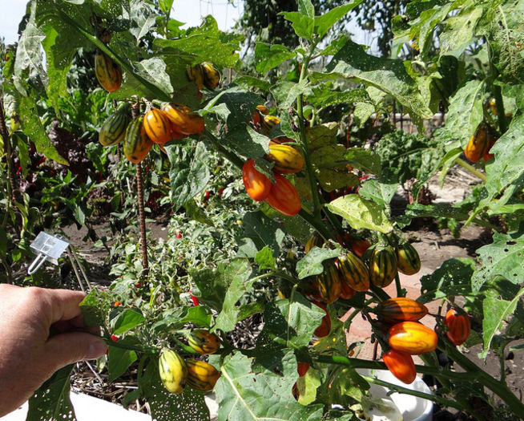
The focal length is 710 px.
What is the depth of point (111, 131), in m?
0.960
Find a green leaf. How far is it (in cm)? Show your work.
Position in the image: (377, 77)
Opposite edges: (334, 56), (429, 101)
Size in pixels = sqrt((429 - 334)^2 + (101 - 56)^2) = 105 px
Real size ≈ 14.0 cm
Depth = focal length * real size / size in pixels = 710 * 14.0 / 105 = 94.7 cm
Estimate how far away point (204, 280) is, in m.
1.029
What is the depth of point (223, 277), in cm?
103.2
